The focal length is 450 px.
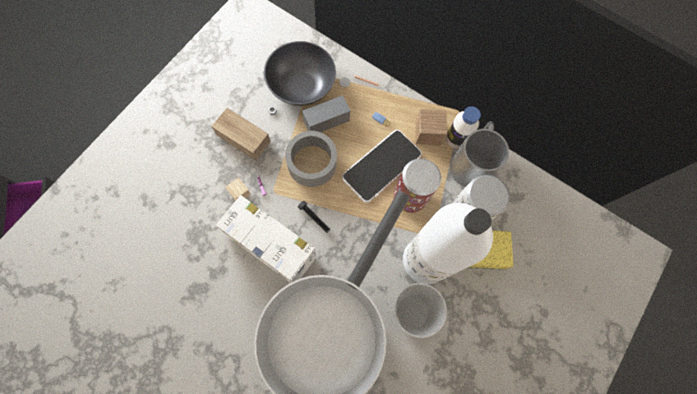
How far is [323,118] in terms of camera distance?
865 mm

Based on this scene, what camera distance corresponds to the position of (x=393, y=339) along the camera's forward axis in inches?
31.31

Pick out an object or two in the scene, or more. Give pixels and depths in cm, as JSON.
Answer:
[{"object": "bolt", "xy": [313, 216], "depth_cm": 84.1}, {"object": "cube", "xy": [431, 127], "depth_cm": 86.1}, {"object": "block", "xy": [326, 115], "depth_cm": 86.7}, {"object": "mug", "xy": [481, 154], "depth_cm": 90.1}]

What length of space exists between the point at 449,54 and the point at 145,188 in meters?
0.832

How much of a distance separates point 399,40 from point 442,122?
521mm

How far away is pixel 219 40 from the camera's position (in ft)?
3.148

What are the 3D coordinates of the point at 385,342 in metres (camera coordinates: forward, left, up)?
(0.683, -0.056, -0.222)

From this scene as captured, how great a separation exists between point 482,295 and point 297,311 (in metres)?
0.338

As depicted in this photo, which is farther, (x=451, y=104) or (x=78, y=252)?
(x=451, y=104)

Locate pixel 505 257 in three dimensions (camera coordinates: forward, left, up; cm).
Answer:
(81.0, -28.2, -10.9)

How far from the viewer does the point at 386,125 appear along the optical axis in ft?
2.979

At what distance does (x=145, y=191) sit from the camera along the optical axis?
856mm

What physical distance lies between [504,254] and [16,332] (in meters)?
0.865

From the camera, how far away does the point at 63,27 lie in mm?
1982

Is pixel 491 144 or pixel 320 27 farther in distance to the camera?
pixel 320 27

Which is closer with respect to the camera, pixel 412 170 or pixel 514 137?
pixel 412 170

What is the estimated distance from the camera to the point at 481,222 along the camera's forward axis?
1.775ft

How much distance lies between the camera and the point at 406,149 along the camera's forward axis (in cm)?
89.3
